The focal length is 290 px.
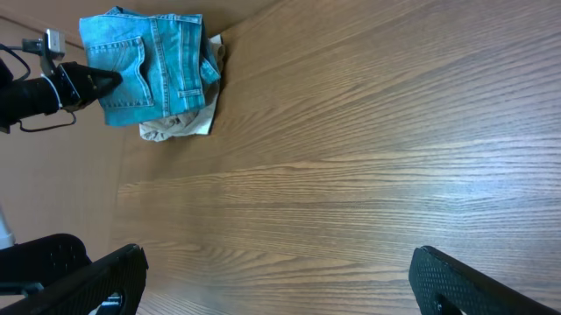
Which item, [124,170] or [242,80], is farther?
[124,170]

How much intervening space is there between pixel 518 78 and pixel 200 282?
2.136 ft

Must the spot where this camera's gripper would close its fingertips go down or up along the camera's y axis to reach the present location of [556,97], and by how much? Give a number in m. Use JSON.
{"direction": "up", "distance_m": 0.101}

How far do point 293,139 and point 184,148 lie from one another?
1.140 feet

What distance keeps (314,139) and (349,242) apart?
183mm

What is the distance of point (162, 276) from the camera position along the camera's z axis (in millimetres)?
704

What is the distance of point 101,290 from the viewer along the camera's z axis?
0.072 m

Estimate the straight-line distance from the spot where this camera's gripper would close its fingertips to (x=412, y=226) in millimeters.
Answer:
346

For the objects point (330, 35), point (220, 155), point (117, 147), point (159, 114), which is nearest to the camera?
point (330, 35)

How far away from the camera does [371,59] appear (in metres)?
0.467

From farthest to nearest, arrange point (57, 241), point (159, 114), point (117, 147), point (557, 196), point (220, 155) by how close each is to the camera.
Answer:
point (117, 147) > point (220, 155) > point (159, 114) > point (57, 241) > point (557, 196)

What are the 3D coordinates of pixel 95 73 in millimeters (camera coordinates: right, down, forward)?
(-338, -155, 524)

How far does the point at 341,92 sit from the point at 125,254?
457 mm

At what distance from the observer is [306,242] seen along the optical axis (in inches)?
18.71

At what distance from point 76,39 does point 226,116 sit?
21.97 inches

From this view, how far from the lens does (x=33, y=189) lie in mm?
792

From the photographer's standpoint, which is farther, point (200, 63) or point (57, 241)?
point (200, 63)

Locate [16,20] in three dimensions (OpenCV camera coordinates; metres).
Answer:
(-0.692, -0.359, 0.748)

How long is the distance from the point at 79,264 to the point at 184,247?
28.6cm

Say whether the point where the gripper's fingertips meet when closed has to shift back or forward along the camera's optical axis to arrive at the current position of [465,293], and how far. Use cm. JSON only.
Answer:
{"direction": "back", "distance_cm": 2.6}

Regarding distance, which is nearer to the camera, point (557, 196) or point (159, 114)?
point (557, 196)

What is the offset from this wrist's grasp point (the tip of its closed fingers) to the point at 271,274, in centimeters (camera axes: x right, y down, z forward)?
(-1.2, 17.7, 41.2)

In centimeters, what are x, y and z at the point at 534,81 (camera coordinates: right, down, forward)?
(30.3, -8.8, 33.3)

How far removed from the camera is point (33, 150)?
0.801 metres

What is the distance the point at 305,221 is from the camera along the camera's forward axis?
48.4 cm

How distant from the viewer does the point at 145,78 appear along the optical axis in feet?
1.908

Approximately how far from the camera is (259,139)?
23.18 inches
